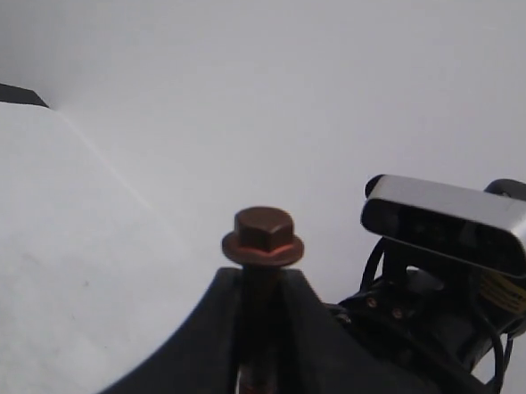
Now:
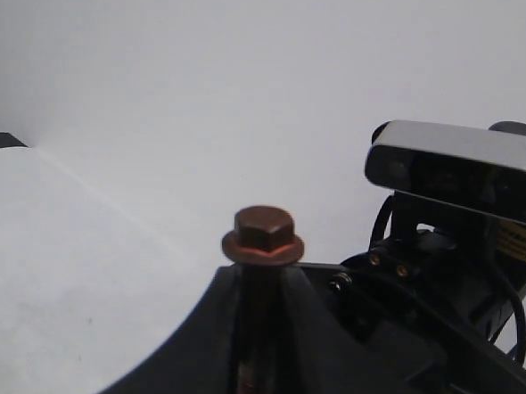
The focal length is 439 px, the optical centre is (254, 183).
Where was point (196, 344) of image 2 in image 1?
on the gripper
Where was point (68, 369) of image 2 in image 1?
[60, 325]
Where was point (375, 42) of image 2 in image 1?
[404, 70]
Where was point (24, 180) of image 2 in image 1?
[42, 139]
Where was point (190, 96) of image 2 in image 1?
[216, 89]
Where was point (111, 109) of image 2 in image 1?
[138, 86]
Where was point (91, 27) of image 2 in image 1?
[134, 4]
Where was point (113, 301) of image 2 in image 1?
[110, 270]
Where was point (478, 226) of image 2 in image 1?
moved
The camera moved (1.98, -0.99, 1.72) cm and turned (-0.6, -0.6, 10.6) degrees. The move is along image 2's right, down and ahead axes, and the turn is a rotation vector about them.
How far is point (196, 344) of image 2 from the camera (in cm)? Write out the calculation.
In image 1: it moves with the camera, so can't triangulate
Depth by eye ≈ 7.9 cm
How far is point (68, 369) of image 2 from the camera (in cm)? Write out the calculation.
In image 1: (60, 325)
Lens distortion: small
Corrected for the turn = (60, 325) rotated by (0.6, 0.6, -10.6) degrees = (95, 352)
Disparity in x = 95 − 68 = 27 px
Pixels from centre = 95 − 254 = -159 px
Depth = (focal length × move right − pixels from centre × move ahead) / disparity = (439 × 1.98 − (-159) × 1.72) / 27 = (869.22 − (-273.48)) / 27 = 1142.7 / 27 = 42.3 cm
